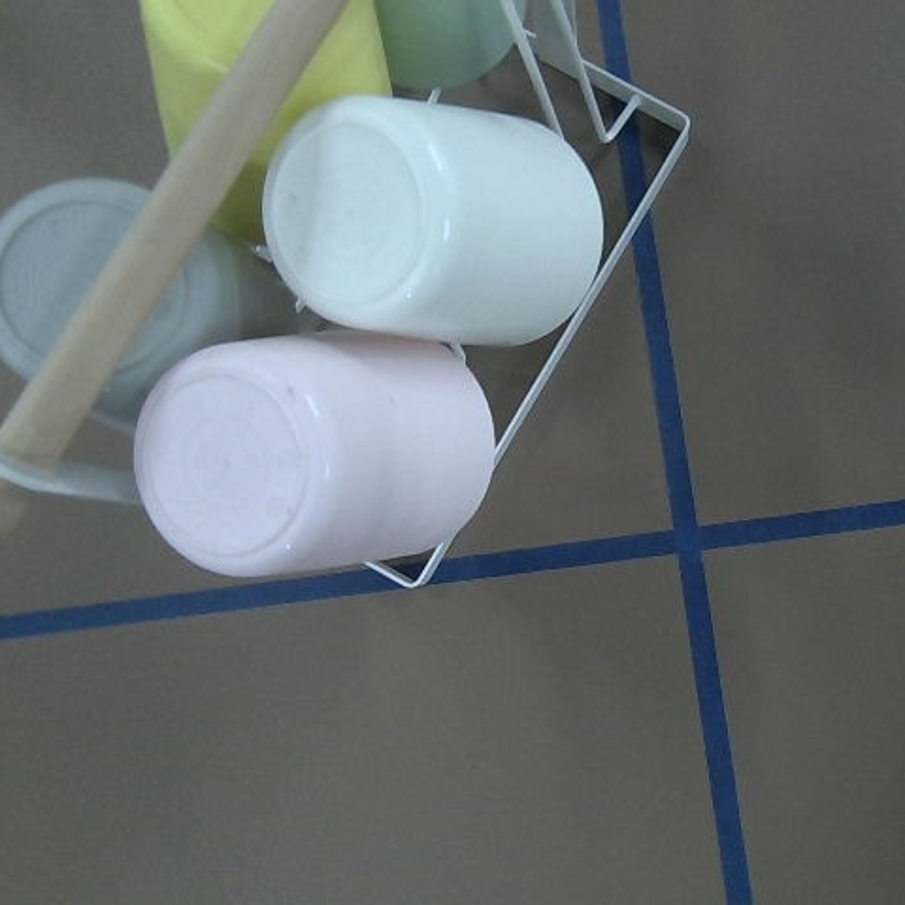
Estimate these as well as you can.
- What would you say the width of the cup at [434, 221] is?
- approximately 60 mm
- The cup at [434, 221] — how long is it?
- approximately 100 mm
